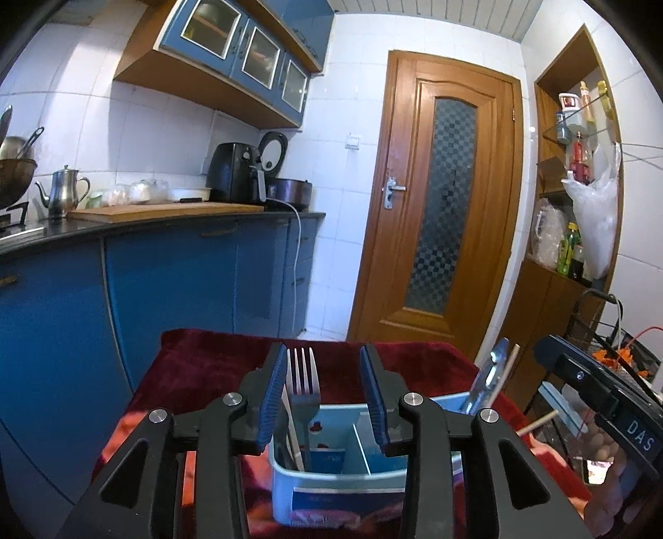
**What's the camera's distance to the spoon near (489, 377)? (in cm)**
I'd estimate 18.8 cm.

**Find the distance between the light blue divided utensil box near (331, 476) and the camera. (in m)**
Estimated at 0.115 m.

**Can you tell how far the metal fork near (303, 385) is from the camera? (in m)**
Maybe 0.172 m.

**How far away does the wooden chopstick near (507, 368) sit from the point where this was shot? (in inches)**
I'd estimate 6.9 in.

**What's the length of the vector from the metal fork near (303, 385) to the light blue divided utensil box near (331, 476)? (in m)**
It comes to 0.070 m.

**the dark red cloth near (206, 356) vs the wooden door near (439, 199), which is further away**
The wooden door, I'd say.

